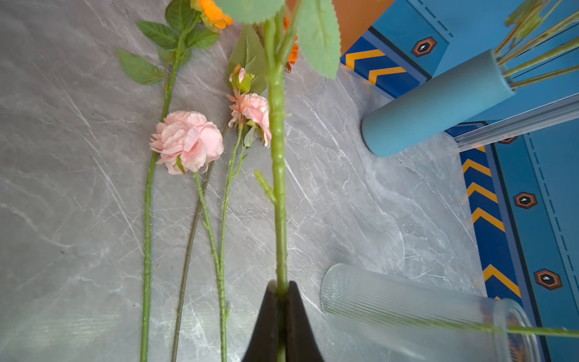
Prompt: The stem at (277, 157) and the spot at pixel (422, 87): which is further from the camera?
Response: the spot at pixel (422, 87)

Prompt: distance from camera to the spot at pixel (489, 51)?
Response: 28.5 centimetres

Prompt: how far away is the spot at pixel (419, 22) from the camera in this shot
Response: 41.1 centimetres

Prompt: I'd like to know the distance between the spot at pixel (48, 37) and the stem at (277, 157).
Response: 31.8 centimetres

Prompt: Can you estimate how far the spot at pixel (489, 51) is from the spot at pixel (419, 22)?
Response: 18.0 centimetres

